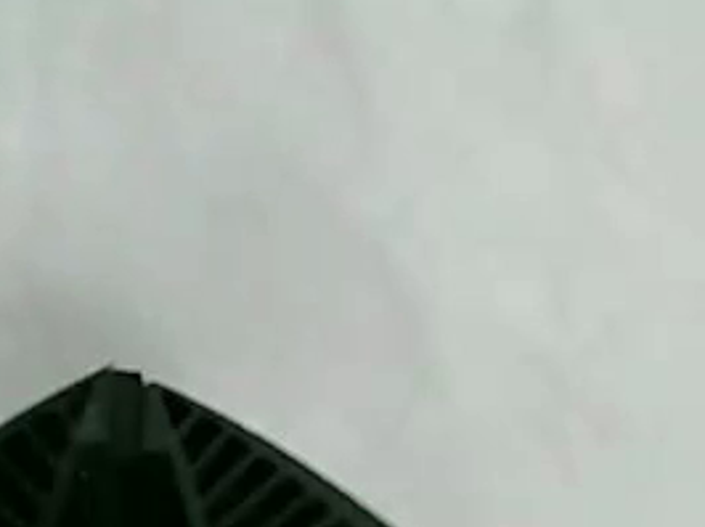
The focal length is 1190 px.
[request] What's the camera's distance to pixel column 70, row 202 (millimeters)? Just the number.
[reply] 141
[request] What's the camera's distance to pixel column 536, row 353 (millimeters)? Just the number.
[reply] 140
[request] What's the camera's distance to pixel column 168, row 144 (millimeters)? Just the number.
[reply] 142
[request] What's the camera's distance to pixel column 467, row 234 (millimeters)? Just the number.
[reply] 140
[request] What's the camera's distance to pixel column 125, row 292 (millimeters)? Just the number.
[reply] 141
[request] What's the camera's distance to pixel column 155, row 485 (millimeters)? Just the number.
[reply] 113
